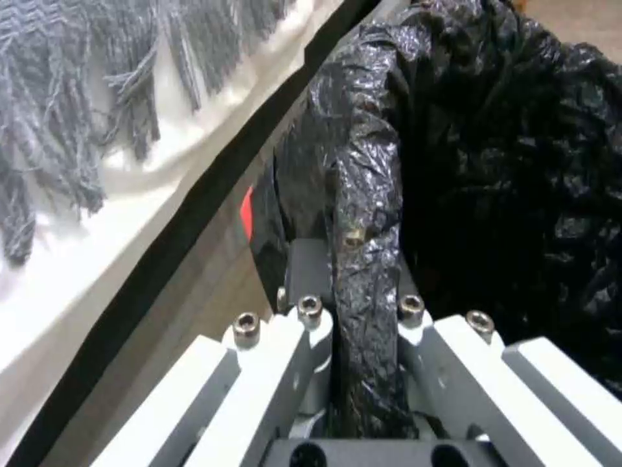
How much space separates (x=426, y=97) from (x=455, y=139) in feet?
0.12

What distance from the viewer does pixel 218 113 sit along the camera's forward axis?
35.1 cm

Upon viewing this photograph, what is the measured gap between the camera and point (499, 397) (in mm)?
66

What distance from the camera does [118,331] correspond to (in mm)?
355

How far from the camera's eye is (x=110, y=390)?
427 millimetres

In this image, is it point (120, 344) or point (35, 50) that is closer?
point (35, 50)

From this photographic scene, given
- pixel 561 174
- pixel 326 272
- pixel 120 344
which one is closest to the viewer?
pixel 326 272

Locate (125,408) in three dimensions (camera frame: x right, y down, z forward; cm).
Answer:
(-27.1, 19.3, 46.0)

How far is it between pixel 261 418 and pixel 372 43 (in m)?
0.11

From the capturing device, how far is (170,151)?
11.89 inches

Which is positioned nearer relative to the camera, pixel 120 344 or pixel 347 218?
pixel 347 218

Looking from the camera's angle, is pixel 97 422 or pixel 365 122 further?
pixel 97 422

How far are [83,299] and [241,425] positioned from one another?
0.23 metres

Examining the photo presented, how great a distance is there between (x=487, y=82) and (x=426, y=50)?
4.2 centimetres

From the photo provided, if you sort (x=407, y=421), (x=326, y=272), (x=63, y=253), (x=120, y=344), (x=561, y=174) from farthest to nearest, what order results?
1. (x=120, y=344)
2. (x=63, y=253)
3. (x=561, y=174)
4. (x=326, y=272)
5. (x=407, y=421)

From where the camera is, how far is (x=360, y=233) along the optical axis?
99mm

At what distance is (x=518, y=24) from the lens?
15.2cm

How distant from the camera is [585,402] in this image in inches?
2.63

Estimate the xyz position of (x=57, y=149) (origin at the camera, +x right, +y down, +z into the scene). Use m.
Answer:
(-0.173, -0.044, 0.214)

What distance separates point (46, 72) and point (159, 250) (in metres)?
0.20

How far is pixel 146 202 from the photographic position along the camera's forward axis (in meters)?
0.29

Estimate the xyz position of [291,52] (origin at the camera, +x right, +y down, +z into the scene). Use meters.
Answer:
(-0.027, -0.204, 0.471)

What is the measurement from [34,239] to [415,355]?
24.0 cm
